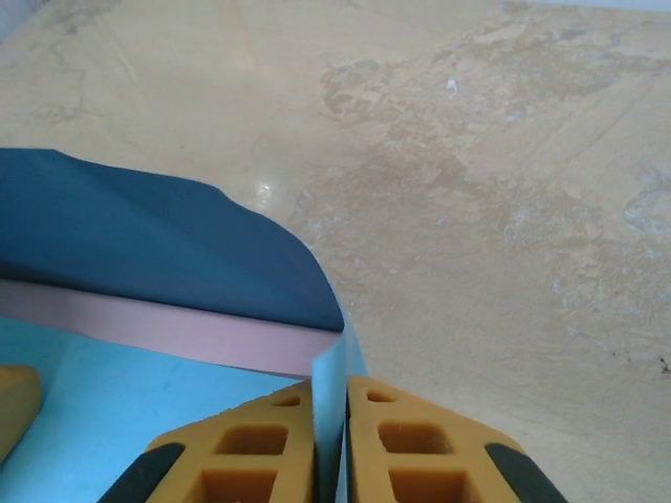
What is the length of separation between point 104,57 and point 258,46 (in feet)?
0.628

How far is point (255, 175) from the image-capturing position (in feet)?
1.149

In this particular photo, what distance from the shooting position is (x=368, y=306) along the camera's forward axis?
10.91 inches

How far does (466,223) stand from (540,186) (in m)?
0.064

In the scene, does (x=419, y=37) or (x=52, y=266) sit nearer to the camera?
(x=52, y=266)

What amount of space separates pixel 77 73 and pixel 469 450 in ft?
1.853

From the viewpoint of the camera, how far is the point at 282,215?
325mm

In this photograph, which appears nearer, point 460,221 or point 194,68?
point 460,221

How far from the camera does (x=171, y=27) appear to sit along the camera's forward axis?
1.592 feet

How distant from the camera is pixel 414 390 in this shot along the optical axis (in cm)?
24.7

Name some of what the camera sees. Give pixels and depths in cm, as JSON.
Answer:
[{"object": "thin paper", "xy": [158, 242], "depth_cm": 10.5}]

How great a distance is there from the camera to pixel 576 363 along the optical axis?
24.0 centimetres

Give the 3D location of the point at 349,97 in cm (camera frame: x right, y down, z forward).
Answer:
(1.5, -13.8, 37.8)

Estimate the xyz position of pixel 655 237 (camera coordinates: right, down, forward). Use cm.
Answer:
(21.2, -0.8, 26.8)

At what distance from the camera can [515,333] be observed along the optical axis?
0.831 feet

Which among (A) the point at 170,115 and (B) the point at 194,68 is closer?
(A) the point at 170,115

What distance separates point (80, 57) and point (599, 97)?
549 millimetres

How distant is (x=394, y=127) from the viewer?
35.2 centimetres
